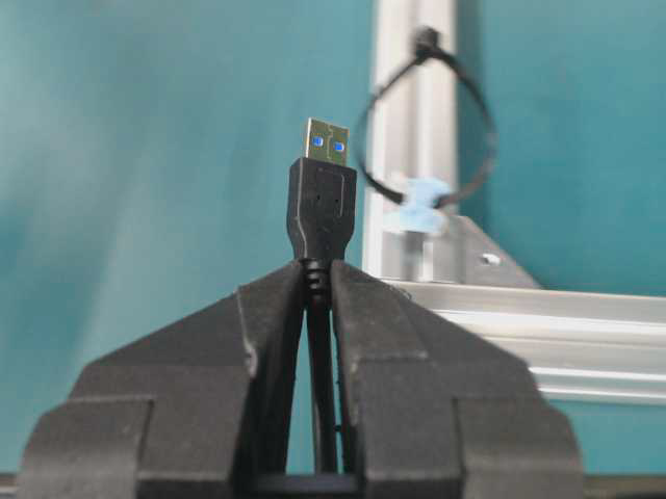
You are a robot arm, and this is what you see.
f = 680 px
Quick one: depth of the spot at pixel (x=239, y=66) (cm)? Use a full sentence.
The spot at pixel (x=239, y=66) lies at roughly 29.8 centimeters from the camera.
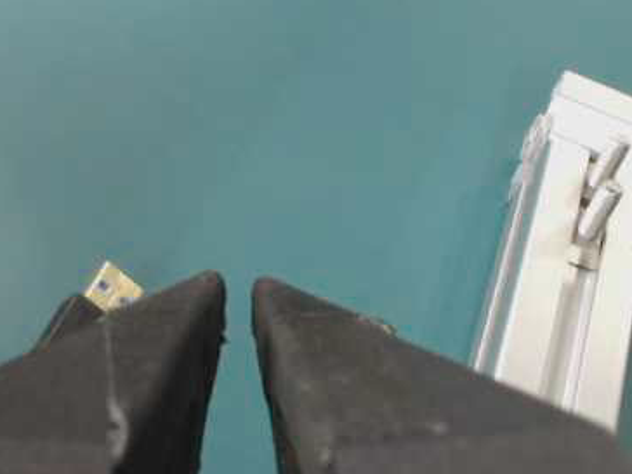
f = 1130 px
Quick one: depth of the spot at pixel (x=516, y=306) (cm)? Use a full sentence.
The spot at pixel (x=516, y=306) lies at roughly 26.1 centimeters from the camera.
